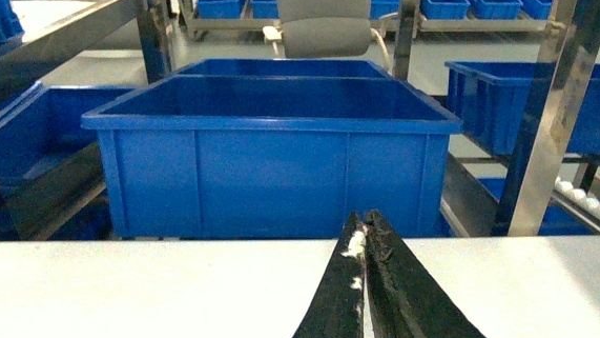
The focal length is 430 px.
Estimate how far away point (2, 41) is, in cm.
65.6
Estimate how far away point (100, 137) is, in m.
0.512
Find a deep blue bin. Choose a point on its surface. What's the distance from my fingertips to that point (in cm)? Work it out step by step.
Where the fingertips would meet: pixel (362, 225), depth ≈ 10.0 cm
Deep blue bin: pixel (227, 158), depth ≈ 52.3 cm
Forward = object depth - fingertip depth = 52.3 - 10.0 = 42.3 cm
Right of the fingertips ≈ -13.0 cm
Down from the fingertips ≈ 1.3 cm
Distance = √(forward² + right² + down²) = √(42.3² + (-13.0)² + 1.3²) = 44.3 cm
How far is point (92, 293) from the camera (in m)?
0.418
